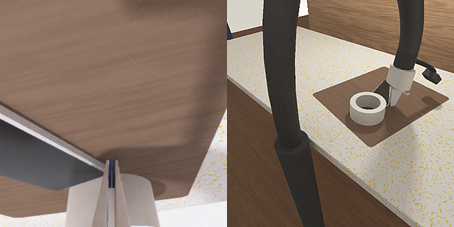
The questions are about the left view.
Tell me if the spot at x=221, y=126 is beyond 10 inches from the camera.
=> No.
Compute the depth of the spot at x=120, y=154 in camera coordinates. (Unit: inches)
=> Looks like 5.6 inches.
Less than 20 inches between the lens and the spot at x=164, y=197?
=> Yes.
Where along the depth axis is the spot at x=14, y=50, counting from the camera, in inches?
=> Estimated at 2.7 inches.
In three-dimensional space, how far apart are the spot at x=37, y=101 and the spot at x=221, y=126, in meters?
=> I get 0.132 meters.
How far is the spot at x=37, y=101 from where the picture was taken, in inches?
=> 3.6 inches or so.
